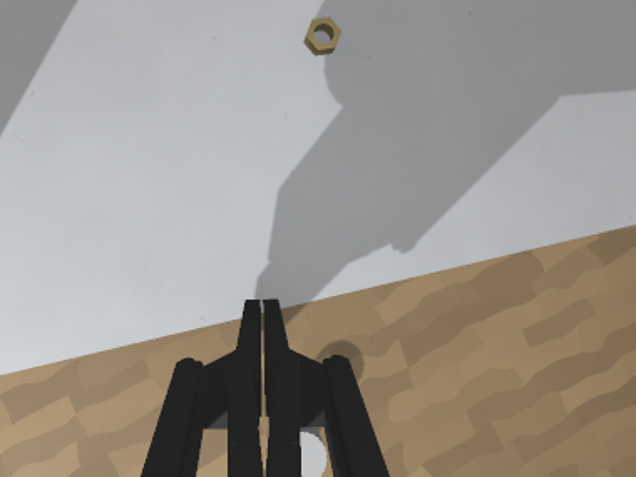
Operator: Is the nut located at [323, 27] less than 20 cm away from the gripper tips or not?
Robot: yes
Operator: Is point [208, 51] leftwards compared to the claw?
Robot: yes
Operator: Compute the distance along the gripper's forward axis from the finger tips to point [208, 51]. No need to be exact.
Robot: Around 4 cm to go.
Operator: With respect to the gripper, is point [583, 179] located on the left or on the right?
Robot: Right, I think.
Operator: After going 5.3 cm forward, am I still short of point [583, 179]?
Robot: no
